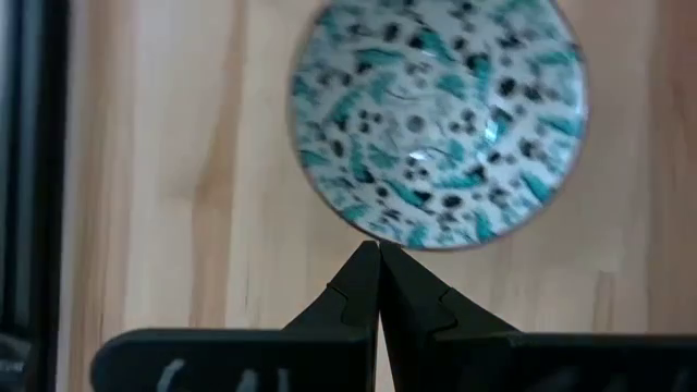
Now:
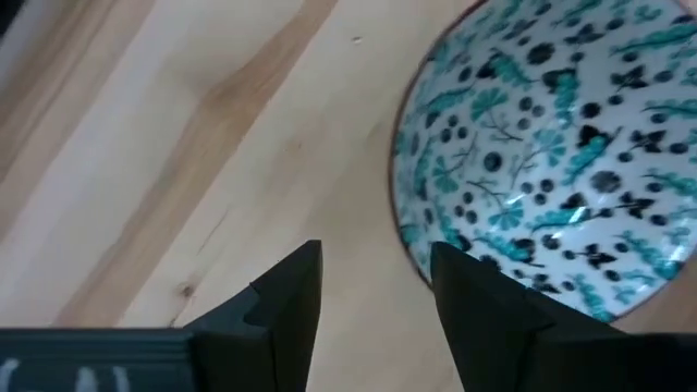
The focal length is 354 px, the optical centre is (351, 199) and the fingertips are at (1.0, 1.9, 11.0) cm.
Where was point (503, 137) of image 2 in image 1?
[411, 101]
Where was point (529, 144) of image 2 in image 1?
[435, 94]
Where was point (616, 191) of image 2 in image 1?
[515, 88]
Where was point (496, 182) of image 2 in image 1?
[427, 137]
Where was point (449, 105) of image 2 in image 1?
[350, 105]
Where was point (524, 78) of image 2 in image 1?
[394, 54]
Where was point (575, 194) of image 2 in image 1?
[491, 108]
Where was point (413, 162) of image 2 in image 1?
[345, 161]
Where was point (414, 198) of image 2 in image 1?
[359, 186]
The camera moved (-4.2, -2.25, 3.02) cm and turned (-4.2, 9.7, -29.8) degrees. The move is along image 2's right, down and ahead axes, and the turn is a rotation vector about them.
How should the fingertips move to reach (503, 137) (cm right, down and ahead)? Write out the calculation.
Match in image 1: (411, 101)
Lens distortion: small
Without the rotation = (411, 101) rotated by (4.2, -9.7, 29.8) degrees = (401, 104)
Shift in x = 401 − 503 = -102 px
Pixels from centre = 401 − 351 = 50 px
Depth = (focal length × move right − pixels from centre × move ahead) / shift = (354 × (-4.2) − 50 × 3.02) / (-102) = (-1486.8 − 151) / (-102) = -1637.8 / (-102) = 16.1 cm
Right of the camera = (x − centre x) × depth / focal length = (503 − 351) × 16.1 / 354 = 6.9 cm
Down from the camera = (y − centre y) × depth / focal length = (137 − 199) × 16.1 / 354 = -2.8 cm
Offset = (right, down, depth) − fingertips = (6.9, -2.8, 16.1) − (1.0, 1.9, 11.0) = (5.9, -4.7, 5.1) cm
If I closed now, would that point be between the fingertips? no
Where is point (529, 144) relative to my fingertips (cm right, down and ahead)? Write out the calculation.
Match in image 1: (435, 94)
Lens distortion: small
Without the rotation = (435, 94) rotated by (4.2, -9.7, 29.8) degrees = (424, 111)
Shift in x = 424 − 529 = -105 px
Pixels from centre = 424 − 351 = 73 px
Depth = (focal length × move right − pixels from centre × move ahead) / shift = (354 × (-4.2) − 73 × 3.02) / (-105) = (-1486.8 − 220.46) / (-105) = -1707.26 / (-105) = 16.3 cm
Right of the camera = (x − centre x) × depth / focal length = (529 − 351) × 16.3 / 354 = 8.2 cm
Down from the camera = (y − centre y) × depth / focal length = (144 − 199) × 16.3 / 354 = -2.5 cm
Offset = (right, down, depth) − fingertips = (8.2, -2.5, 16.3) − (1.0, 1.9, 11.0) = (7.2, -4.4, 5.3) cm
If I closed now, would that point be between the fingertips? no
